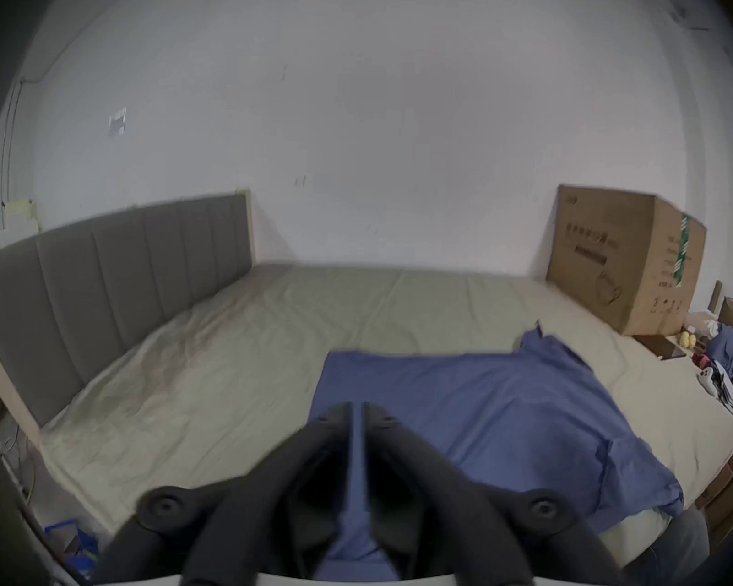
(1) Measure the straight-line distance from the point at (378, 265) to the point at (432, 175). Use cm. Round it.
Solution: 48 cm.
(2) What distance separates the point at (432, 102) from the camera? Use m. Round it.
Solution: 0.92 m.
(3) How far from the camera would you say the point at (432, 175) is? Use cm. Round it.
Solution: 105 cm.
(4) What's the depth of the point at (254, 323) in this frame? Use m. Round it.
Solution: 0.65 m.
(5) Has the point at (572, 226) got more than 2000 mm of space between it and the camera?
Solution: No.
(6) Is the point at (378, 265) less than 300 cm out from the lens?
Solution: Yes.
